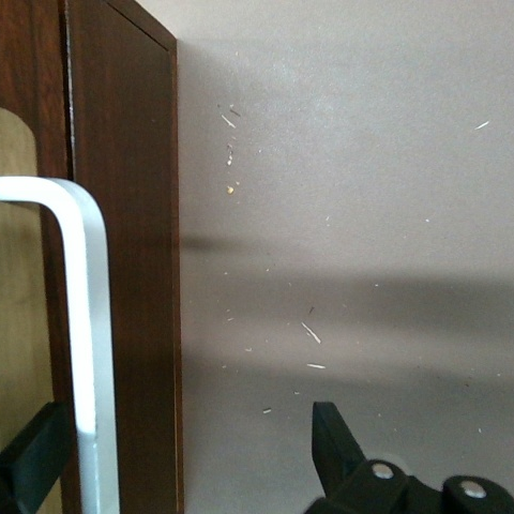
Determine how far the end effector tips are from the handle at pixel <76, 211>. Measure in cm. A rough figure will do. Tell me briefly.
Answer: It measures 9 cm.
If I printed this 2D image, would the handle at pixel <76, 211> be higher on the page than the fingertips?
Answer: Yes.
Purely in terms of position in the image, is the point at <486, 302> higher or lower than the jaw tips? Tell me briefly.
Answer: The point at <486, 302> is higher in the image.
